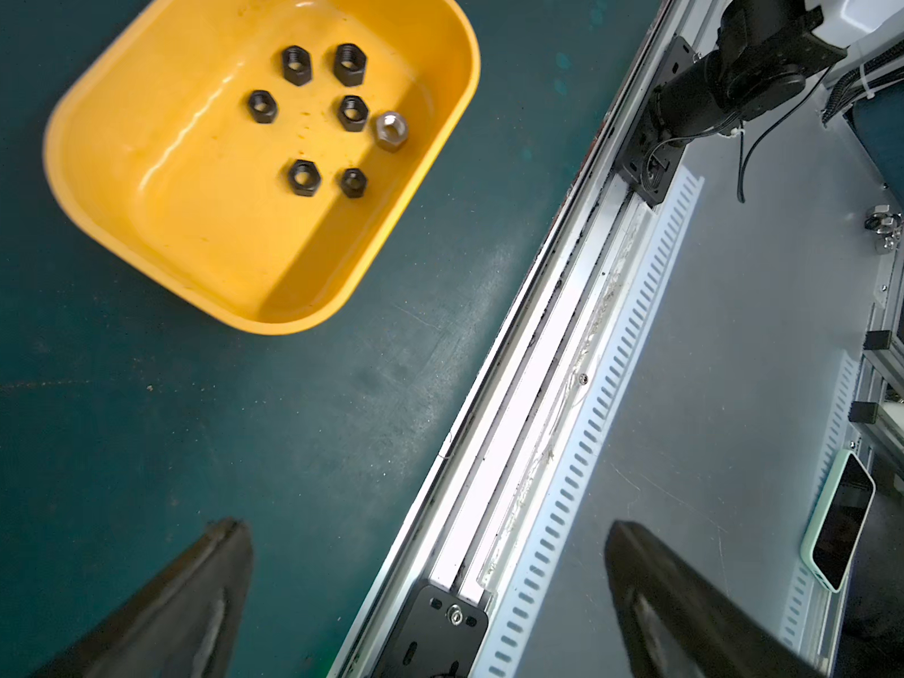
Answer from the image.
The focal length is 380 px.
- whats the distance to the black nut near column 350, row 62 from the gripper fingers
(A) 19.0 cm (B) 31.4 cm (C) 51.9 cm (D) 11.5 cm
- (B) 31.4 cm
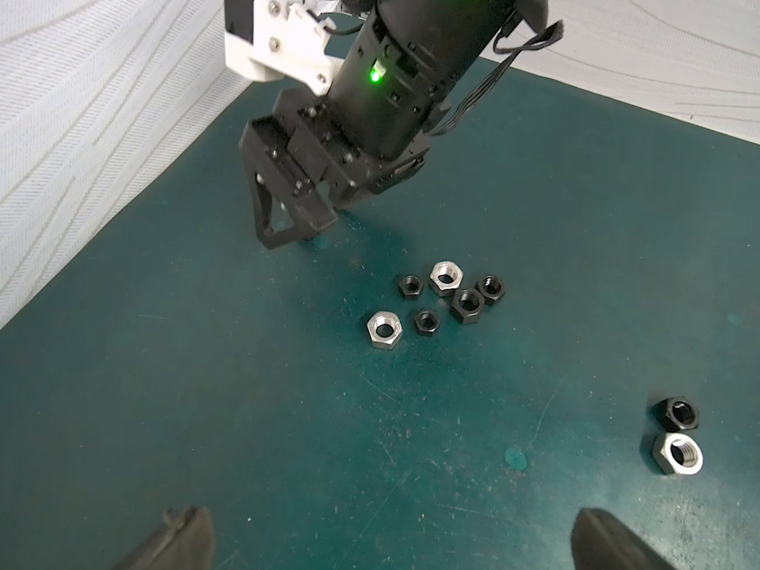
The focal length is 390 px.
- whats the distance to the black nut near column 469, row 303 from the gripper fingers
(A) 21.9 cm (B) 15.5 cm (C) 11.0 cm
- (A) 21.9 cm
